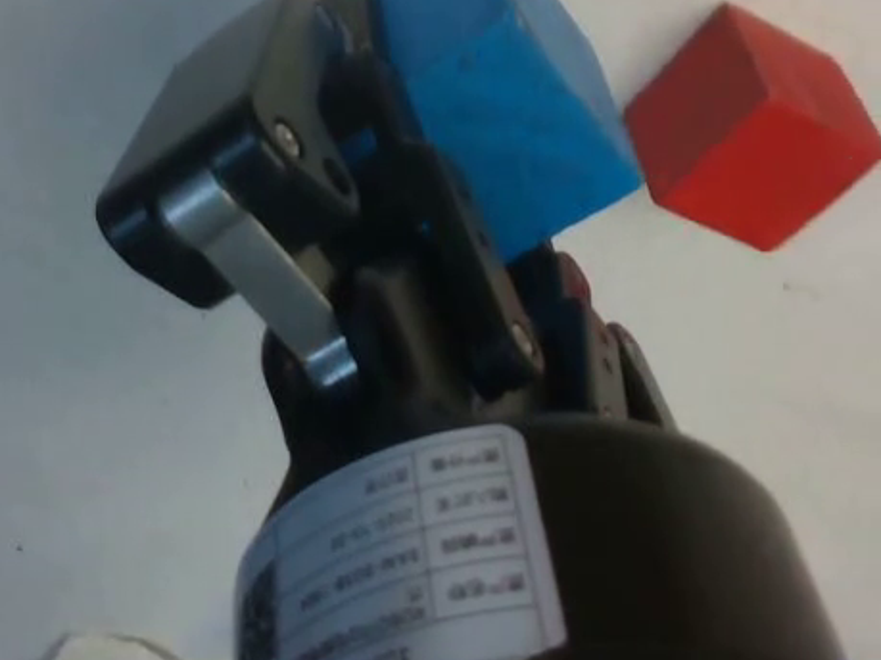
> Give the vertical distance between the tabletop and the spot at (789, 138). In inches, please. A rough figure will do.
2 inches
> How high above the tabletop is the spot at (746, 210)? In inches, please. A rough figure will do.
2 inches
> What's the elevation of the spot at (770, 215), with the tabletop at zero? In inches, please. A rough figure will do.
2 inches
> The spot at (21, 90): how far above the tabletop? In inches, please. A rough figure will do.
0 inches
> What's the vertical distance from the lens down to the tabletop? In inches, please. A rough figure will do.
13 inches
